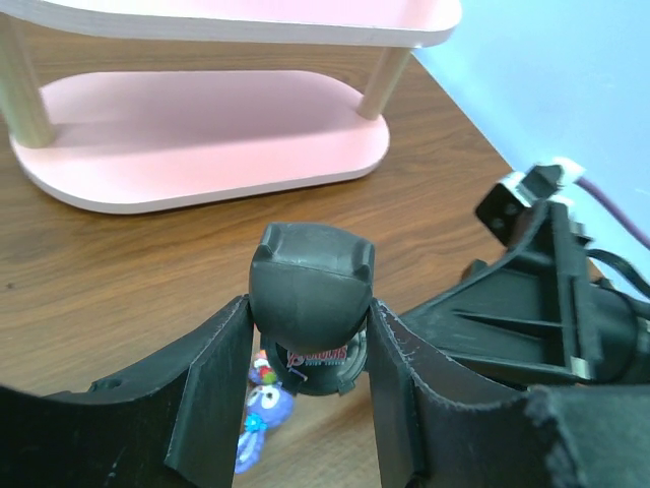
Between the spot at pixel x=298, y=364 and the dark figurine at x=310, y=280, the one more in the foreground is the dark figurine at x=310, y=280.
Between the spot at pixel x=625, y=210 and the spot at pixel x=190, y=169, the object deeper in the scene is the spot at pixel x=625, y=210.
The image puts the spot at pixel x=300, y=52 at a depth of sixty centimetres.
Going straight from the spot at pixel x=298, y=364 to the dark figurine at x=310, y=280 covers eight centimetres.
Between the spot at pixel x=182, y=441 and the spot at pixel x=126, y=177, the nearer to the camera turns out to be the spot at pixel x=182, y=441.
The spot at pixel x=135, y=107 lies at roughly forty centimetres from the camera.
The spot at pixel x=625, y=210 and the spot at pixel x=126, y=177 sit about sixty-two centimetres from each other.
